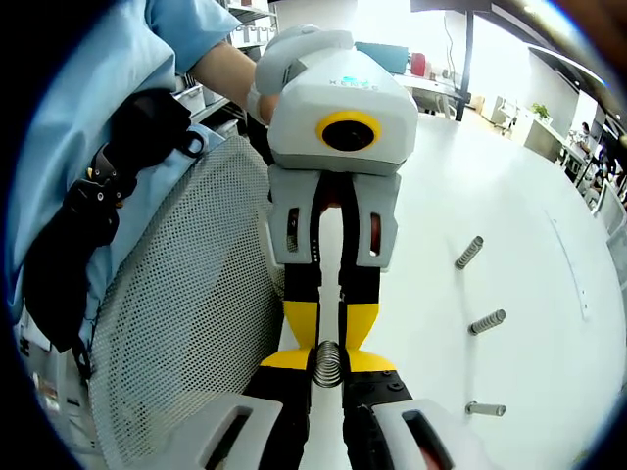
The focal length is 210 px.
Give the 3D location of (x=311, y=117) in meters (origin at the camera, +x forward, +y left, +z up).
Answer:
(0.071, 0.004, 0.053)

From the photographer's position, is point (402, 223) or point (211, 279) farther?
point (402, 223)

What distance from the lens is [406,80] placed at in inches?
26.39

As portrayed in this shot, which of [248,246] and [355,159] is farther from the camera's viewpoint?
[248,246]

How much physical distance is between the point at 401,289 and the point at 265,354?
185mm

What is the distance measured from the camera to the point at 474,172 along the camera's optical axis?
1.156 feet

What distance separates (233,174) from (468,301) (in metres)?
0.327

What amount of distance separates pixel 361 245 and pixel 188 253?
16.7 centimetres

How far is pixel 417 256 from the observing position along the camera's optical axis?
251 millimetres

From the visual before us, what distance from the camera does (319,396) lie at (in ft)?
0.556

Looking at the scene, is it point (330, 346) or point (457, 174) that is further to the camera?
point (457, 174)

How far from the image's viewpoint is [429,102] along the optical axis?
188.1cm

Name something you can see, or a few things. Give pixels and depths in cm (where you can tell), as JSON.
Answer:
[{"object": "bare pin", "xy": [484, 408]}, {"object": "spring", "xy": [329, 363], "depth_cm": 10.1}]

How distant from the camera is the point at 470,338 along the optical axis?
182 millimetres

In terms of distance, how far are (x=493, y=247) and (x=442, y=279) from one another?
0.126 metres

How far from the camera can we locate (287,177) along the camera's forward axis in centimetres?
12.2

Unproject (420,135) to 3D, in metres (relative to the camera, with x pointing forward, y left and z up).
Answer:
(0.447, -0.261, 0.300)

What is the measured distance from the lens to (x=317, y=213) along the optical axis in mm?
129
